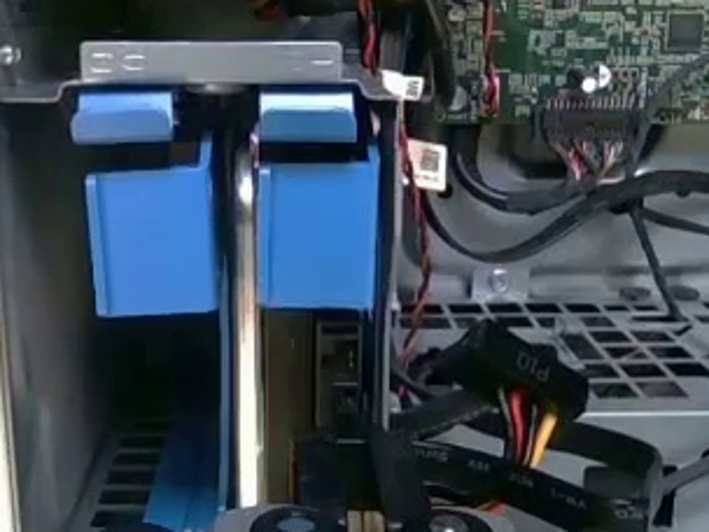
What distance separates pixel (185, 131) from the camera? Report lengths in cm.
16.1 centimetres
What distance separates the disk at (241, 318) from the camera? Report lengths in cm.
17.3 centimetres
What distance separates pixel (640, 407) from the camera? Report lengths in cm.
24.4 centimetres
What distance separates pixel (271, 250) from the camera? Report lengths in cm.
16.2 centimetres
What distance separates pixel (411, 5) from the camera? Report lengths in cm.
22.8 centimetres
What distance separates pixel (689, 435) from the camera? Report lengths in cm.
24.3 centimetres
